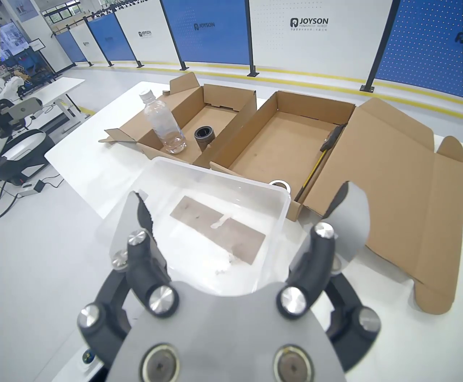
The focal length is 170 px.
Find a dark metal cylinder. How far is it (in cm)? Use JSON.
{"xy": [204, 135], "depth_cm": 46.7}
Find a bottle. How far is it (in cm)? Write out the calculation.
Location: (158, 114)
Endpoints: (144, 91), (180, 151)
Span in the image = √((180 - 144)² + (151 - 91)²) = 70 px
Actual span ≈ 17.7 cm
Distance from the camera = focal length · actual span / span in the image = 170 · 17.7 / 70 = 43.0 cm
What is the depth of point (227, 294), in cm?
28.8
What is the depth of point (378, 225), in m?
0.27
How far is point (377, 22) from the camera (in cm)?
137.3
